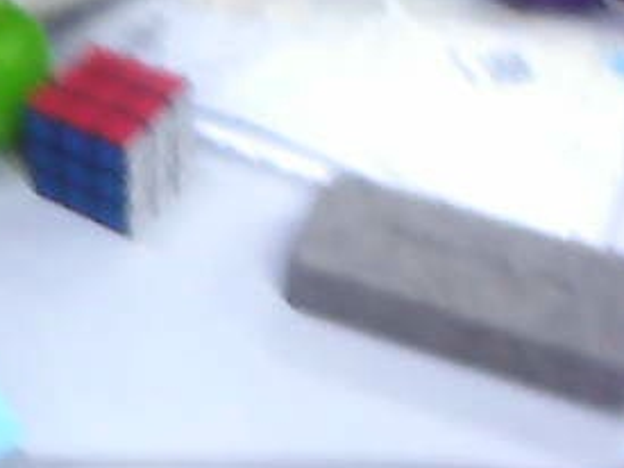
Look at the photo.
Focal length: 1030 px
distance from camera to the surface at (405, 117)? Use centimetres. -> approximately 54.5 centimetres
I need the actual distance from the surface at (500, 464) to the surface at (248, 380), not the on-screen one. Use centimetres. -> approximately 10.7 centimetres
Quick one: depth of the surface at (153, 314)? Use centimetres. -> approximately 45.5 centimetres
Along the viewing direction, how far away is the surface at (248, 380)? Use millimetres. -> approximately 435 millimetres
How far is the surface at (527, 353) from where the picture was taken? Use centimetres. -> approximately 42.8 centimetres
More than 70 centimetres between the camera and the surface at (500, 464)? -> no
